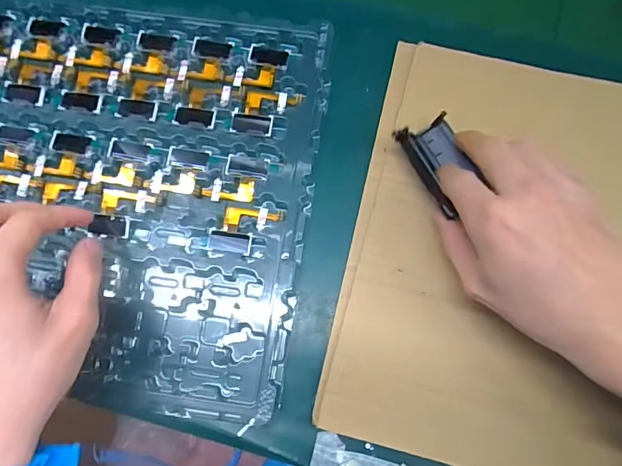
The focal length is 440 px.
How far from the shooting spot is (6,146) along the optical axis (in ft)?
1.136

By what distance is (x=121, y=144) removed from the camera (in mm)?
344

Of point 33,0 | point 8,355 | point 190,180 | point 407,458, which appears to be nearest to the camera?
point 8,355

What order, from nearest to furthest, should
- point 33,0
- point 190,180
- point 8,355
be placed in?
point 8,355, point 190,180, point 33,0

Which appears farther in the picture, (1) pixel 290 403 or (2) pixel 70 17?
(2) pixel 70 17

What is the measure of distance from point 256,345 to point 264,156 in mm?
140

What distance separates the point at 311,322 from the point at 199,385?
88 millimetres

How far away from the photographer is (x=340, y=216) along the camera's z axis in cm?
32.5

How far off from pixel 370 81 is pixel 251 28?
0.333ft

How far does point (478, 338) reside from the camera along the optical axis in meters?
0.280

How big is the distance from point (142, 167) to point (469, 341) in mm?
267

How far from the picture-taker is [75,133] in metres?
0.344

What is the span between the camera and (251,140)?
33.8 centimetres

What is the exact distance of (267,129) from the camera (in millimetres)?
342

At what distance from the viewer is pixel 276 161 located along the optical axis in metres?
0.337

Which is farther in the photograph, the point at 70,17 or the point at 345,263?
the point at 70,17

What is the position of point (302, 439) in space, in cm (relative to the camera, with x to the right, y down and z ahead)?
(-0.6, 14.1, 28.5)

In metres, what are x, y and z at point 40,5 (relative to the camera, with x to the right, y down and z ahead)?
(-0.215, -0.180, 0.374)

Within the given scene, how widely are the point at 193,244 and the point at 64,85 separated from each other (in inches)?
6.56

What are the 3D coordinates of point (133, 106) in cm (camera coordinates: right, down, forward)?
(-13.7, -9.6, 35.3)

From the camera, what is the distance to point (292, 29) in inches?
14.15

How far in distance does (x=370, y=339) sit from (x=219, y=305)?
0.110 meters

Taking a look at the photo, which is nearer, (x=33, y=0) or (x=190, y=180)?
(x=190, y=180)
